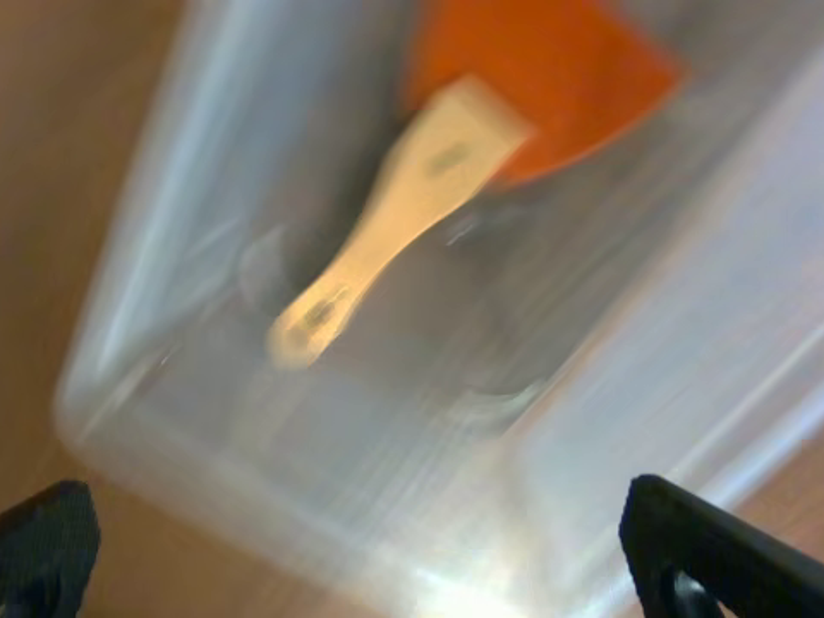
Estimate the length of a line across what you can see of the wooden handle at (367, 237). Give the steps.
Real size: about 14.9 cm
Endpoints: (268, 344), (496, 100)
Size in pixels = sqrt((496 - 268)^2 + (344 - 100)^2) = 334 px
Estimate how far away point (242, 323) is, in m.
0.268
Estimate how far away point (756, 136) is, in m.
0.214
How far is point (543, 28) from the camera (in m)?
0.191
